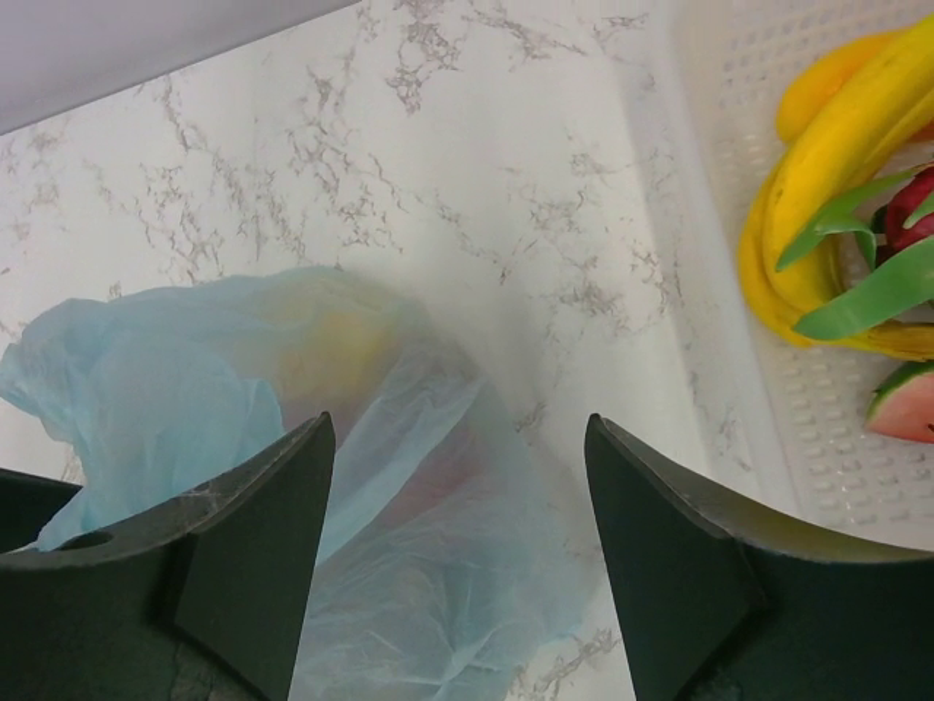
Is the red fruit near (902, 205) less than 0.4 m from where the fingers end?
Yes
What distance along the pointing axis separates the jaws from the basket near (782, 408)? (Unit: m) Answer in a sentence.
Counting only the direction the gripper points, the basket near (782, 408) is ahead of the jaw tips by 0.110 m.
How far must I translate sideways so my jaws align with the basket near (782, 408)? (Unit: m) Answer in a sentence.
Compared with the fingertips, the basket near (782, 408) sits off to the side by 0.191 m to the right.
